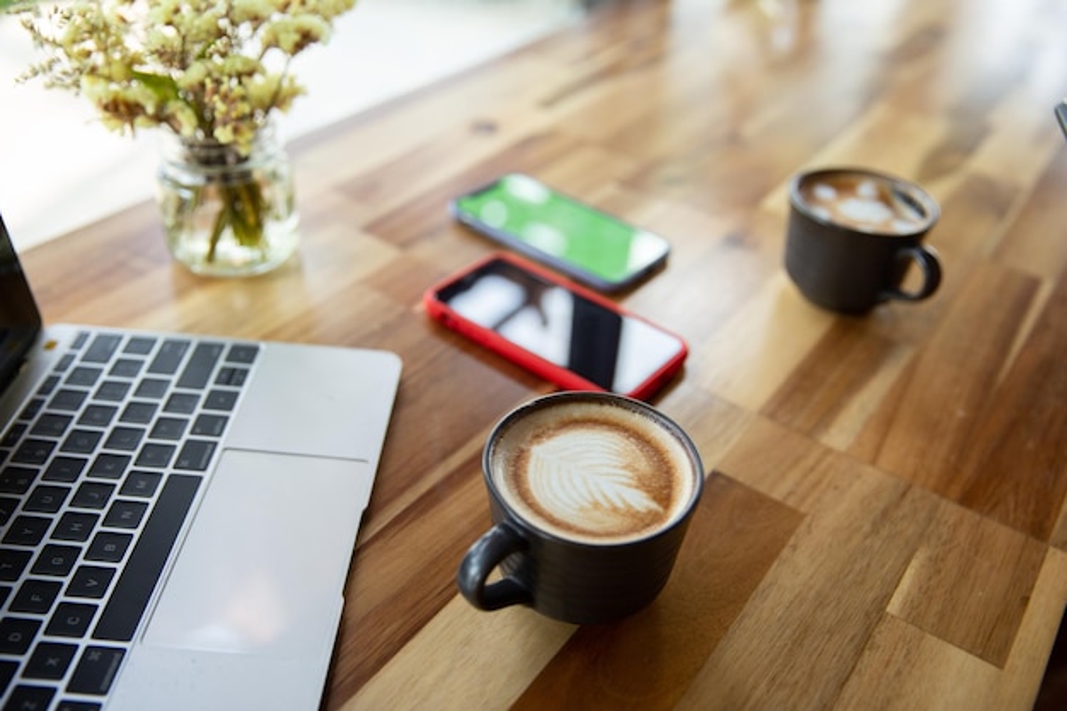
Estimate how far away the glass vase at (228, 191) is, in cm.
79.2
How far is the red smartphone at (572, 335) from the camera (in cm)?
74.6
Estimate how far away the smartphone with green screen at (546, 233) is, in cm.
87.9
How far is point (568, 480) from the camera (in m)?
0.514
